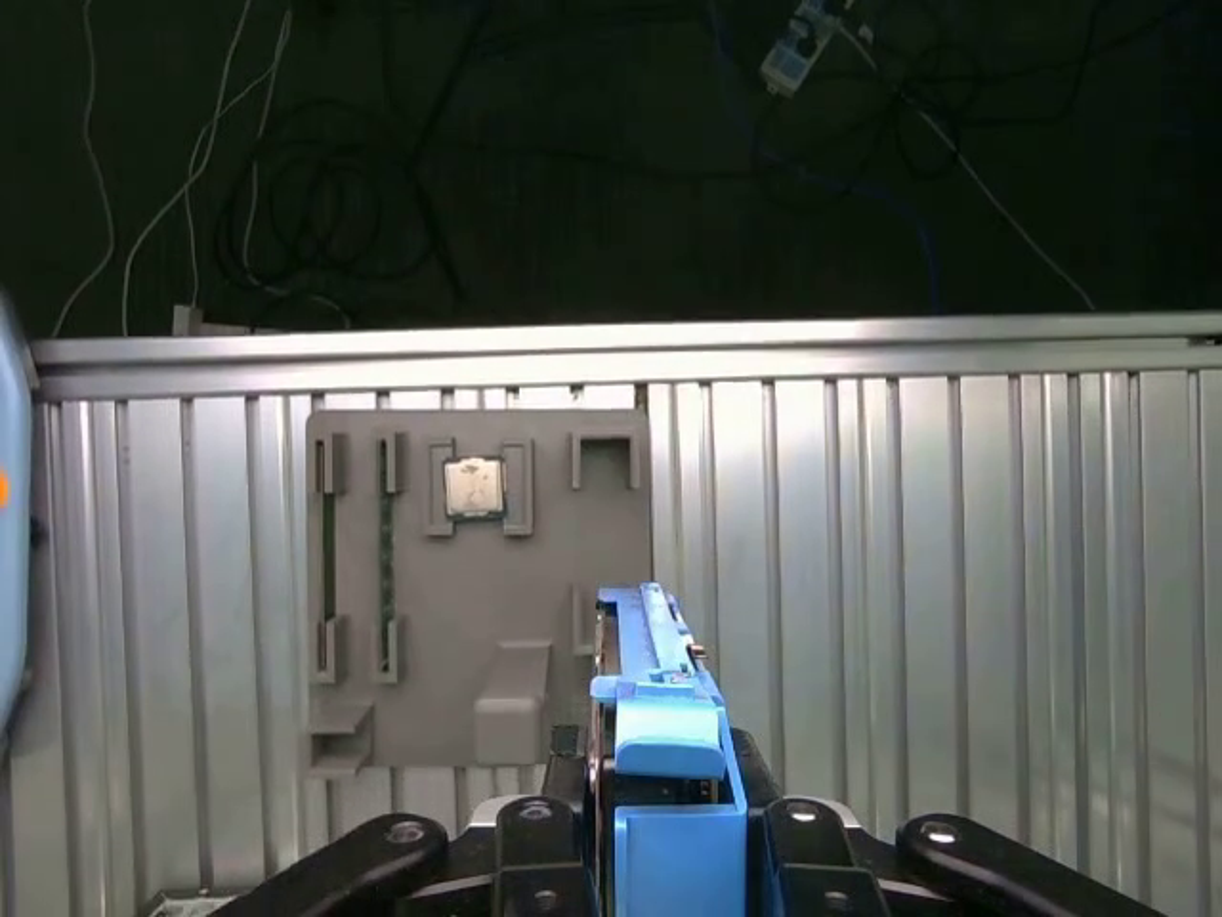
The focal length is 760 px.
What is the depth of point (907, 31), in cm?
131.8
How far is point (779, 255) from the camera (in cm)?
132.5
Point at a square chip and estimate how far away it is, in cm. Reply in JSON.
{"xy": [472, 486], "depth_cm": 44.8}
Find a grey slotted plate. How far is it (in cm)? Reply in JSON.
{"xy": [476, 593], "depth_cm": 45.9}
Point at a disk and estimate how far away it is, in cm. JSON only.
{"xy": [661, 669], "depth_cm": 15.8}
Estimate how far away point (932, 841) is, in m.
0.107
